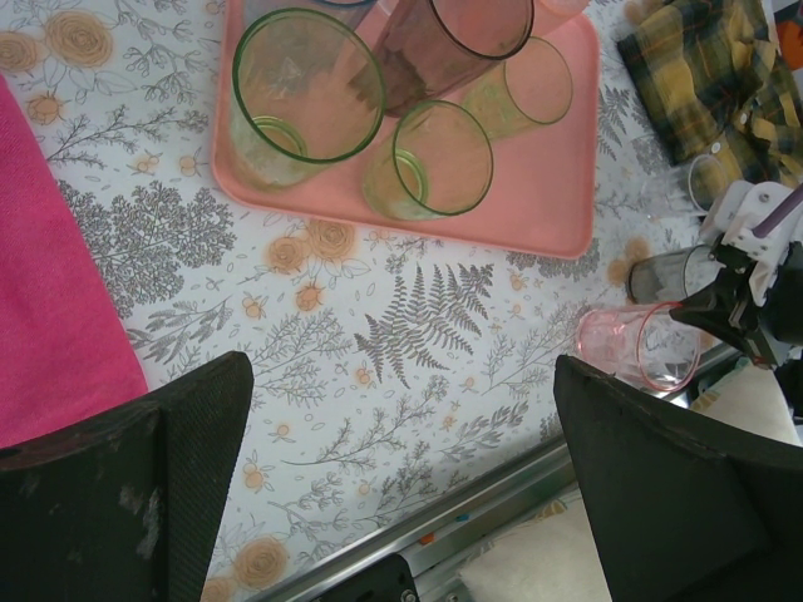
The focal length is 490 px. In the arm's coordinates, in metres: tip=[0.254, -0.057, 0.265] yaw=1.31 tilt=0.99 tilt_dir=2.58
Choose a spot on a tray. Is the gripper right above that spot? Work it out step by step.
Tray: at (551, 188)
Spot straight below the gripper: (267, 342)
Error right in the picture ≈ 0.285 m
Error up in the picture ≈ 0.156 m
Picture right, in the arm's axes = (cos(yaw), sin(yaw)) = (cos(1.31), sin(1.31)) = (0.258, 0.966)
Picture up, in the arm's axes = (-sin(yaw), cos(yaw)) = (-0.966, 0.258)
Move = error right × picture right + error up × picture up = 0.285 × (0.258, 0.966) + 0.156 × (-0.966, 0.258) = (-0.077, 0.316) m
Goal = tip + move = (0.254, -0.057) + (-0.077, 0.316) = (0.177, 0.259) m
Distance to move = √((-0.077)² + 0.316²) = 0.325 m
Lined up (within 0.02 m)? 0.325 ≥ 0.02, so no
